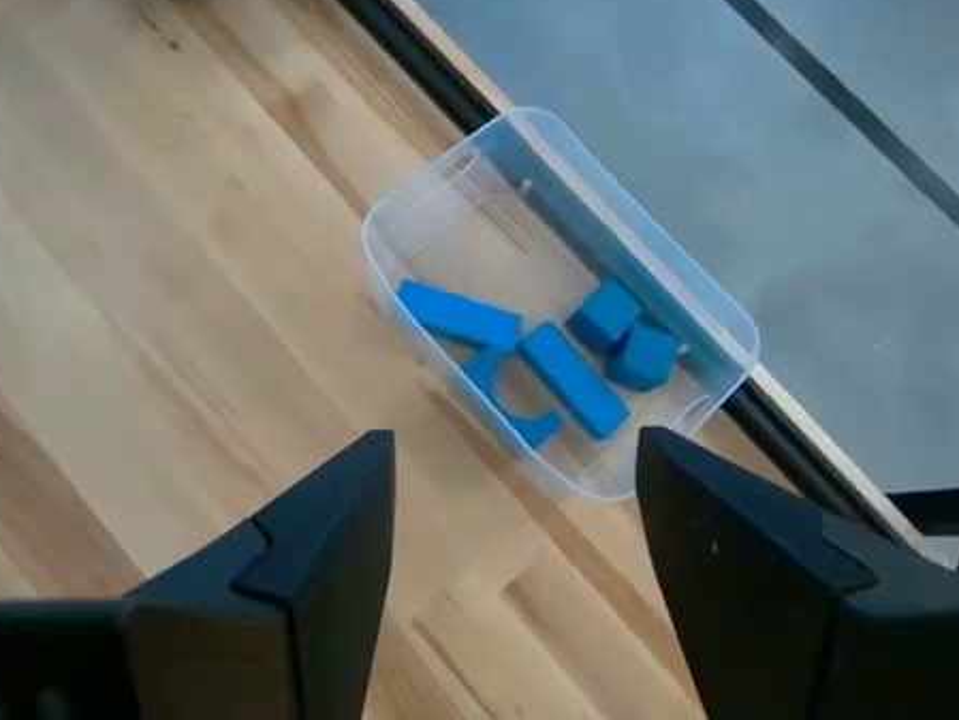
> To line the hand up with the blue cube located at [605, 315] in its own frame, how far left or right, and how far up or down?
Shift 7.8 cm right and 8.0 cm down.
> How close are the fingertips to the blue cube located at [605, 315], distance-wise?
About 32.4 cm straight-line.
